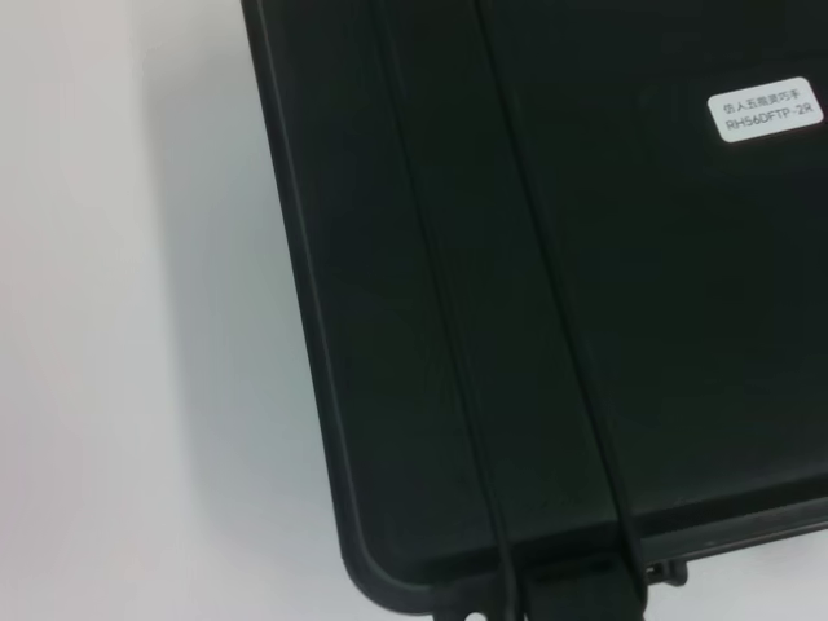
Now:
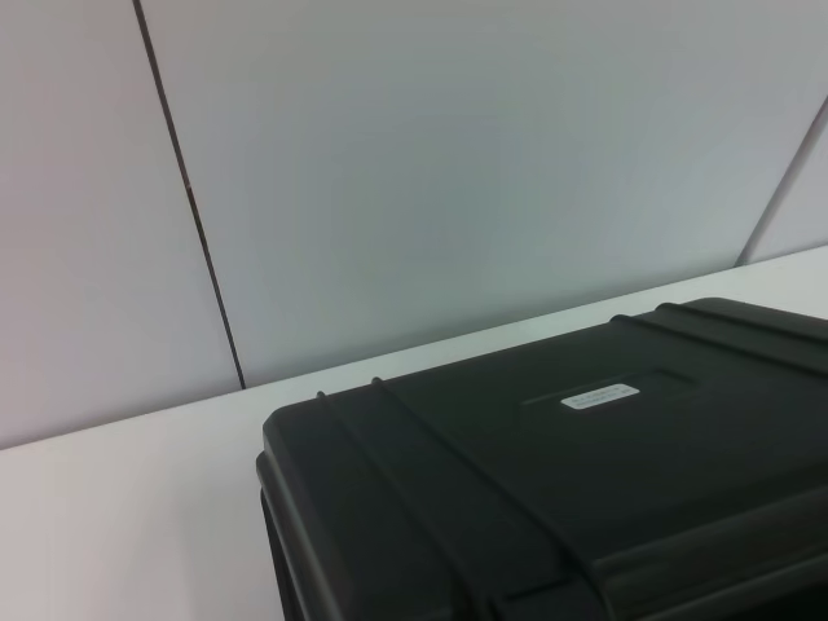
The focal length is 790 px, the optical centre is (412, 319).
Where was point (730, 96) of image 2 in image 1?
out of view
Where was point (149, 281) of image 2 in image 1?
out of view
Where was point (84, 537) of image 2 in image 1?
[41, 101]
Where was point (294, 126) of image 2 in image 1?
out of view
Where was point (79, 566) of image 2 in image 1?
[33, 131]
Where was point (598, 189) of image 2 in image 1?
out of view
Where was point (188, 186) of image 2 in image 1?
out of view
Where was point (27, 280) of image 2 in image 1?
out of view
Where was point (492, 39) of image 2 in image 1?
out of view
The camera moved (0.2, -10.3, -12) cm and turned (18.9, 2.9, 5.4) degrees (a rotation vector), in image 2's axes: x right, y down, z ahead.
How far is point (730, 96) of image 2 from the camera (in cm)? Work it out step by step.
Match in image 1: out of view, so can't triangulate
Estimated depth: about 62.1 cm
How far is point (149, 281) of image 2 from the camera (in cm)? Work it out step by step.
Match in image 1: out of view, so can't triangulate
Estimated depth: about 55.8 cm
